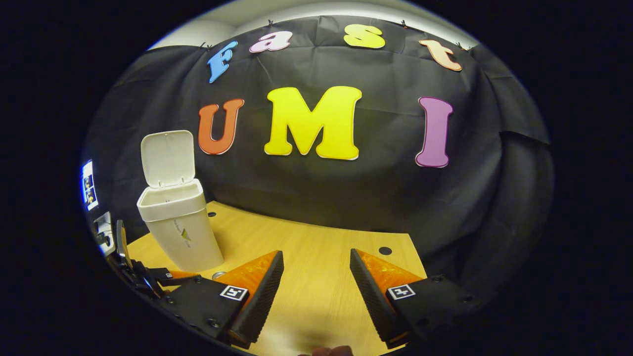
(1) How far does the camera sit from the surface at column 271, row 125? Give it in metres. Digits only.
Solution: 0.579
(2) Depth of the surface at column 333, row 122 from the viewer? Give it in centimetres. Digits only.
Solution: 52.8
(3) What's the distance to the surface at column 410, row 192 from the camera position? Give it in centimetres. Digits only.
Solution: 55.4
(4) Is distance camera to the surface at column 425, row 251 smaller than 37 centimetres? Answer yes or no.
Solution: No
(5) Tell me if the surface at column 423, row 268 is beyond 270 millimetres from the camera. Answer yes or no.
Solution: Yes
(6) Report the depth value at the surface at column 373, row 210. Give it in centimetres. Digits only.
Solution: 62.3
